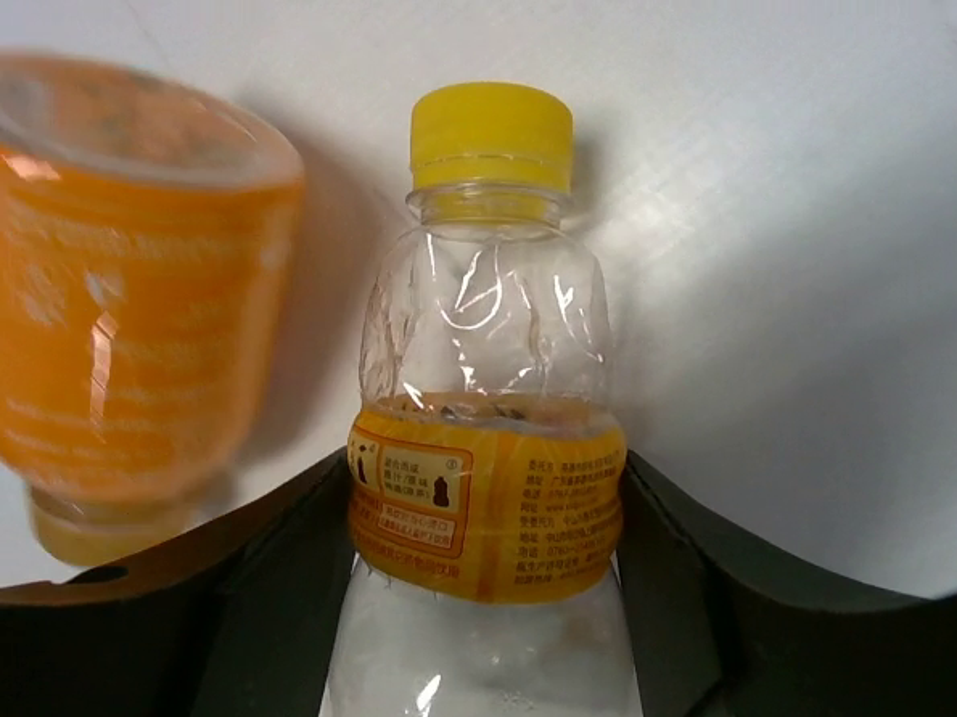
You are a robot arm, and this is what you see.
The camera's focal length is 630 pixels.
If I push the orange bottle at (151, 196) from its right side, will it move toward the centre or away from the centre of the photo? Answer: Away from the centre.
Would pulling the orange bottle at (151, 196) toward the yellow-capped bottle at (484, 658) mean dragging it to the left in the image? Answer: No.
